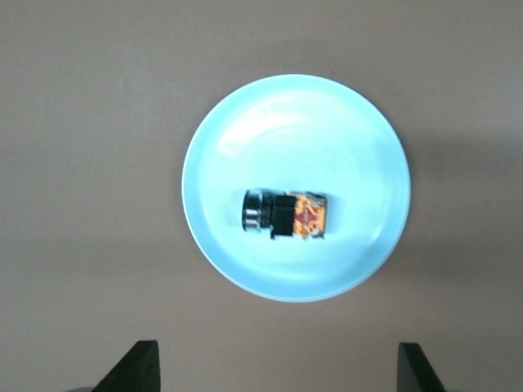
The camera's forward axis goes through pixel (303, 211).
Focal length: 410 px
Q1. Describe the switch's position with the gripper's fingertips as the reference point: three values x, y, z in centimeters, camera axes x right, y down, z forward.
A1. (0.4, -5.8, 15.7)

